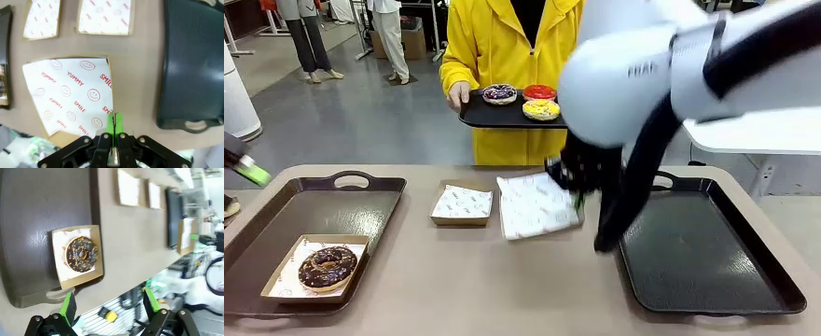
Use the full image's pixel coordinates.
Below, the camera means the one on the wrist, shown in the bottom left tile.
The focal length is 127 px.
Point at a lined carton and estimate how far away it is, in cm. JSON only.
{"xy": [97, 271], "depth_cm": 36.4}
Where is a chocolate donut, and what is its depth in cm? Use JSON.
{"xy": [82, 254], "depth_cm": 31.3}
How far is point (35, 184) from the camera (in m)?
0.240
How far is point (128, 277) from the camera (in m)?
0.502
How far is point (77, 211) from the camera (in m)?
0.327
